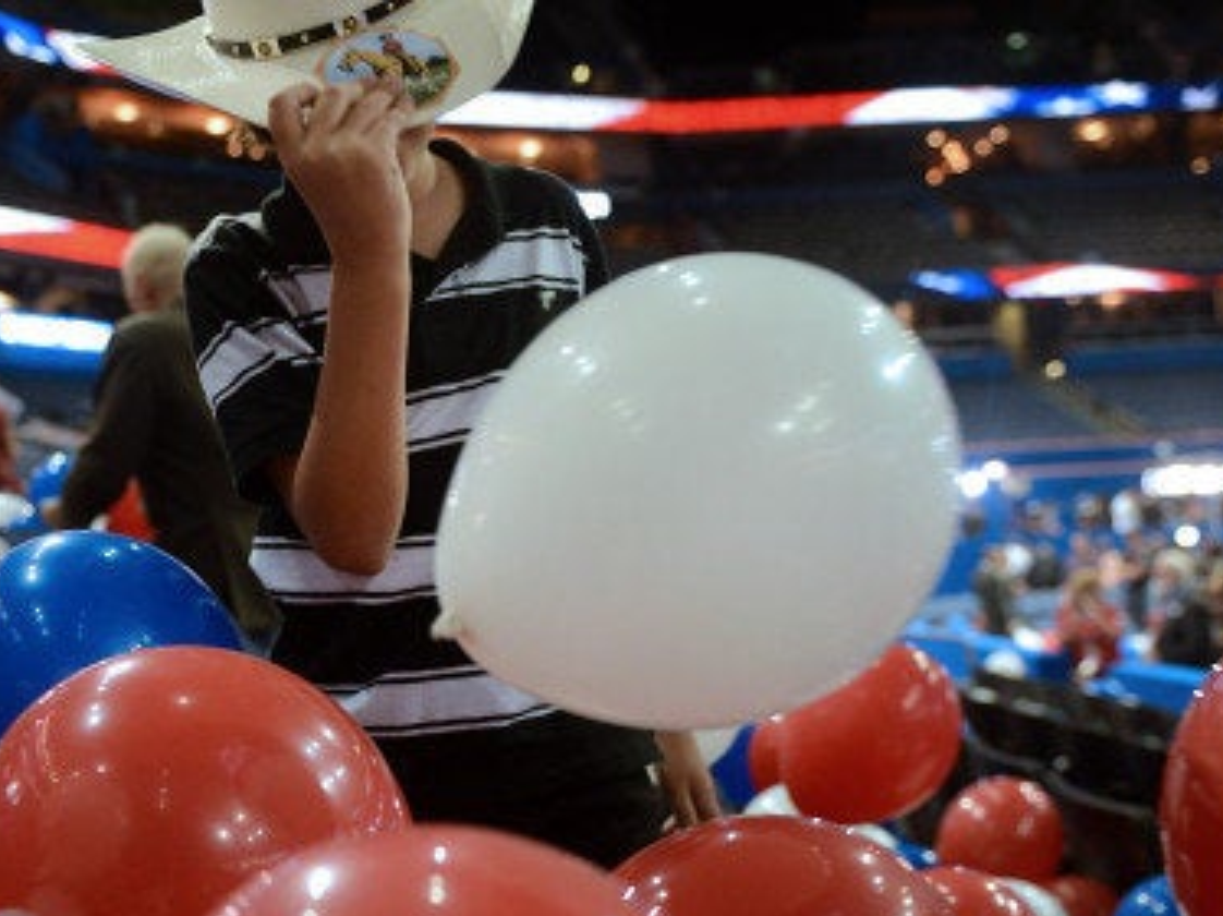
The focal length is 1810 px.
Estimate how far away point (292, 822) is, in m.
1.120
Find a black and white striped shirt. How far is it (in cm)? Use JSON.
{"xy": [443, 404], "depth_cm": 139.9}
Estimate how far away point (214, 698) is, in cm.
115.9
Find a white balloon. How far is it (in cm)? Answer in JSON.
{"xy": [704, 495], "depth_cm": 103.1}
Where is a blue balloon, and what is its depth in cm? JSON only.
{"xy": [67, 623], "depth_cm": 163.0}
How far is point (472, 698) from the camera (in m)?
1.405
